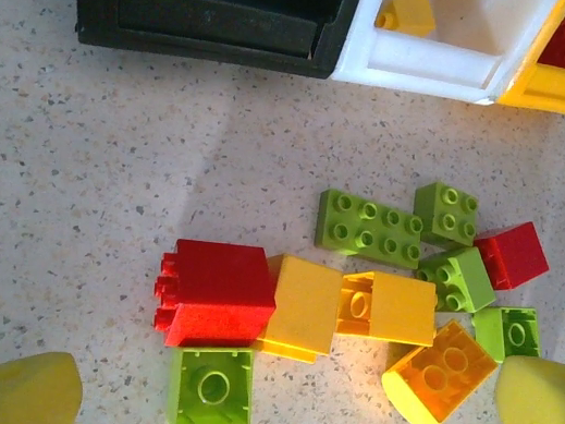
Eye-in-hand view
### How far to the side of the end effector does the yellow bin at 543,87 lie? In cm, please.
Right by 16.9 cm

### What lateral offset do the fingertips have to make up to be aligned with the yellow brick at 298,332? In cm, please.
Right by 0.5 cm

### Tell me whether the green brick at 361,227 is left or right of the end effector.
Right

### Wrist camera view: which way, up or down, to aim the gripper at the yellow bin at 543,87?
Up

### How should I move — left/right, up/down — so the gripper aims at the white bin at 492,5? In cm, please.
Right by 12.6 cm / up by 7.3 cm

